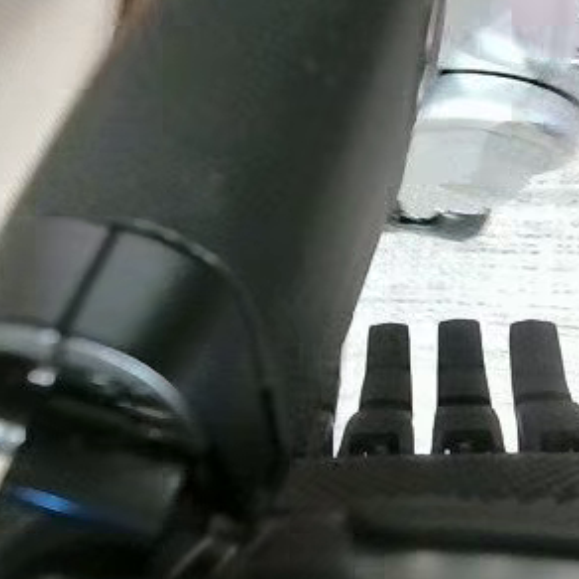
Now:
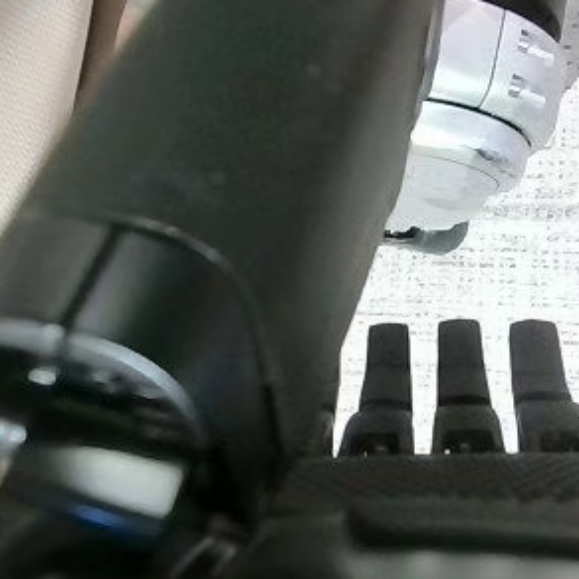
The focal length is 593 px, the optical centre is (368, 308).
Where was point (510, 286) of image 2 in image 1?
[533, 273]
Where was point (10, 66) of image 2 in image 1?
[41, 45]
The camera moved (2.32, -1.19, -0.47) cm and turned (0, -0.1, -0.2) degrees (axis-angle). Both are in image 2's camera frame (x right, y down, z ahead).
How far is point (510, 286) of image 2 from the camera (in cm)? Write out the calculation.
Match in image 1: (533, 273)
Lens distortion: small
Corrected for the turn = (533, 273) rotated by (0, 0.1, 0.2) degrees = (534, 274)
Shift in x = 534 - 510 = 24 px
Pixels from centre = 534 - 368 = 166 px
Depth = (focal length * move right - pixels from centre * move ahead) / shift = (593 * 2.32 - 166 * (-0.47)) / 24 = (1375.76 - (-78.02)) / 24 = 1453.78 / 24 = 60.6 cm
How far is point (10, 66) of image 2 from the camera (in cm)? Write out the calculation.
Match in image 1: (41, 45)
Lens distortion: small
Corrected for the turn = (41, 45) rotated by (0, 0.1, 0.2) degrees = (43, 44)
Shift in x = 43 - 10 = 33 px
Pixels from centre = 43 - 368 = -325 px
Depth = (focal length * move right - pixels from centre * move ahead) / shift = (593 * 2.32 - (-325) * (-0.47)) / 33 = (1375.76 - 152.75) / 33 = 1223.01 / 33 = 37.1 cm
